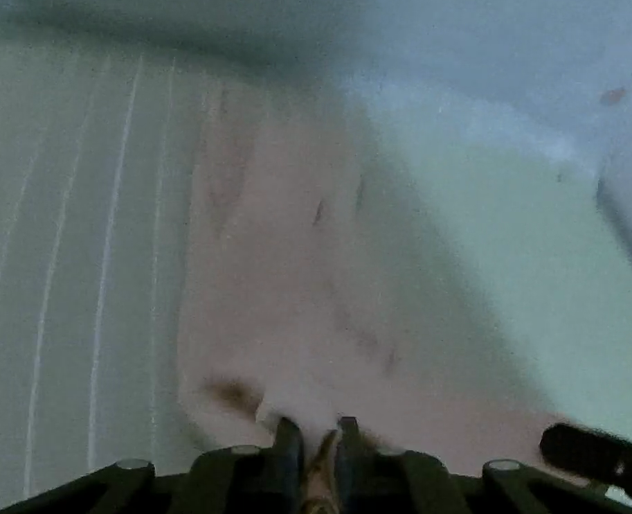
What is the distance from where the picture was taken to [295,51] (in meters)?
0.63

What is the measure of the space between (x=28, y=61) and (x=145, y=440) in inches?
16.91

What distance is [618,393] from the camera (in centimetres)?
51.1

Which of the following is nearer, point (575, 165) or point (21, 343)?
point (21, 343)

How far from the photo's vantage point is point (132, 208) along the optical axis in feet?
1.32

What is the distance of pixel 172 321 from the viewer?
351 mm

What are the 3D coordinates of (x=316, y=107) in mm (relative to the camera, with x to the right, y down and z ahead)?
(-1, -183, 615)

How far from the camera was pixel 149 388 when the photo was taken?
0.31 meters

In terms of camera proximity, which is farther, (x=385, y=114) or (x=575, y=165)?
(x=575, y=165)

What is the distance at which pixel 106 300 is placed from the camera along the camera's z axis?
1.116 feet

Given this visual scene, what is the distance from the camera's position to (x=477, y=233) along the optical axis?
1.927 feet

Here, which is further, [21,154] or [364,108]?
[364,108]

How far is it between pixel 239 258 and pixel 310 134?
0.22 m

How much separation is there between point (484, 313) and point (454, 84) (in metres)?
0.37

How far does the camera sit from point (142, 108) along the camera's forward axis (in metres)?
0.49

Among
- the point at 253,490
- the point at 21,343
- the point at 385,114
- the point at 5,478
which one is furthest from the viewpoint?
the point at 385,114

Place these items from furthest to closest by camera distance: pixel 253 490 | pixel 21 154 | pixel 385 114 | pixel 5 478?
pixel 385 114 → pixel 21 154 → pixel 5 478 → pixel 253 490

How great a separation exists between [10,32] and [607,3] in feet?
2.60

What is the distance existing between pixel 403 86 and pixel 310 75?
0.14m

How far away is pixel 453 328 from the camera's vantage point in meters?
0.46

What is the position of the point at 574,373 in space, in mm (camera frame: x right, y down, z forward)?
(280, 124, 498)

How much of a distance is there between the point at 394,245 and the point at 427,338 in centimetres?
10.4

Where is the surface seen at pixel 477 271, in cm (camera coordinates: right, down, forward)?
(17.4, 1.5, 53.6)
